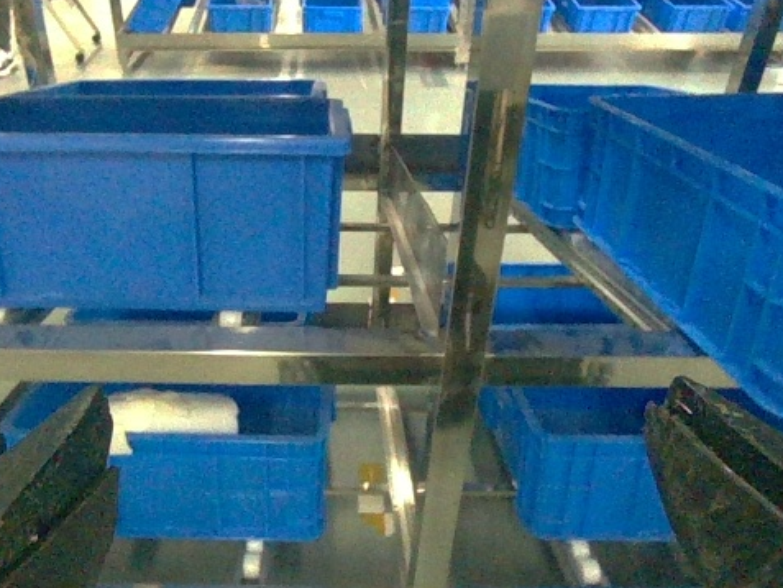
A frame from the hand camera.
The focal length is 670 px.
The shelf post at pixel <488, 197>: still ahead of the fingertips after they advance 60 centimetres in the direction they face? Answer yes or no. No.
What lateral offset separates the shelf post at pixel <488, 197> from the gripper's fingertips (cm)? 11 centimetres right.
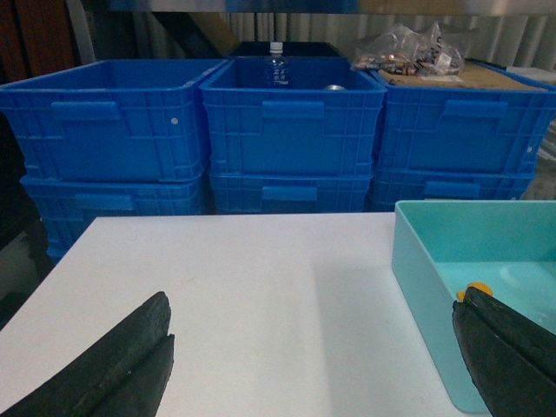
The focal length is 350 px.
The blue box at pixel <417, 261>: still ahead of the fingertips after they advance 40 centimetres in the direction they face? Answer yes or no. No.
What lateral offset separates the blue box at pixel <417, 261> from the gripper's fingertips (cm)? 14 centimetres right.
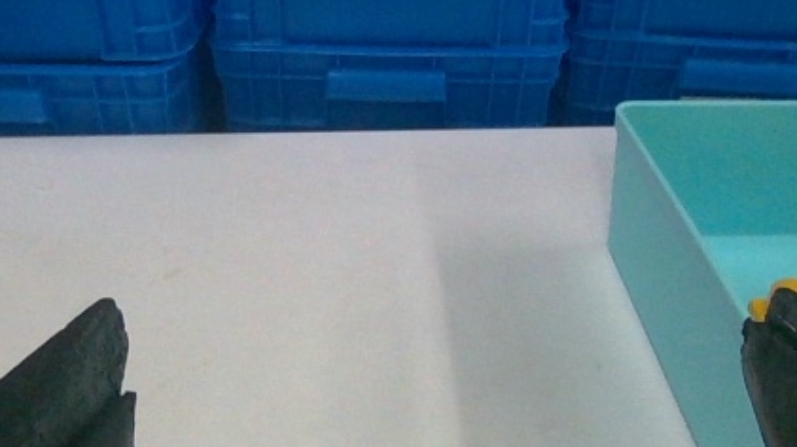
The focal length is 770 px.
The blue box at pixel <665, 286>: still ahead of the fingertips after they advance 50 centimetres in the direction they face? Answer yes or no. No.
What lateral offset separates the blue box at pixel <665, 286> from the gripper's fingertips (cm)? 14 centimetres right.
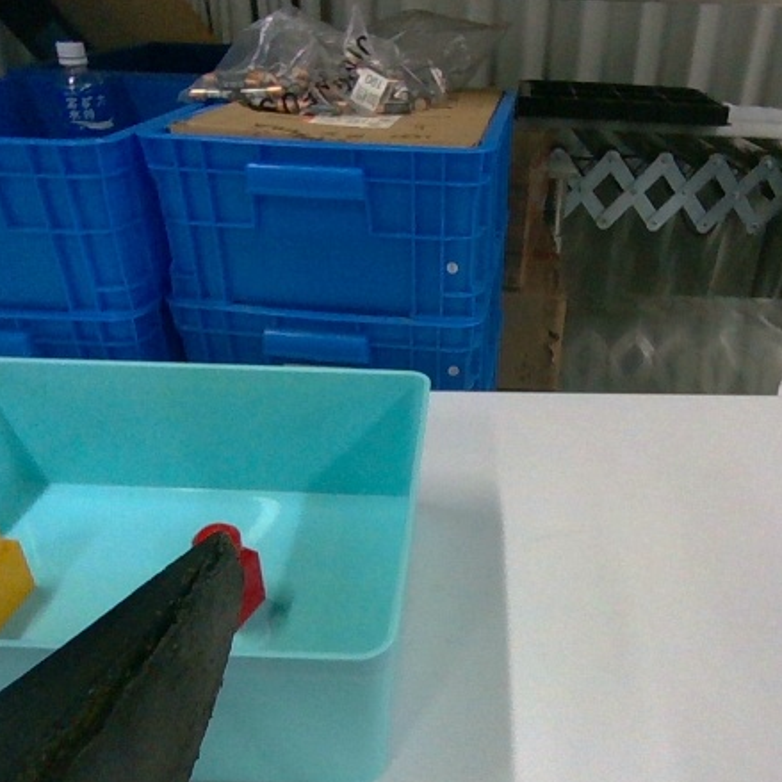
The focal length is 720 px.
The blue box at pixel <346, 700>: still ahead of the fingertips after they advance 21 centimetres in the direction they face? Answer yes or no. No.
What lateral offset separates the blue box at pixel <346, 700> from the gripper's fingertips (cm)? 6 centimetres left.
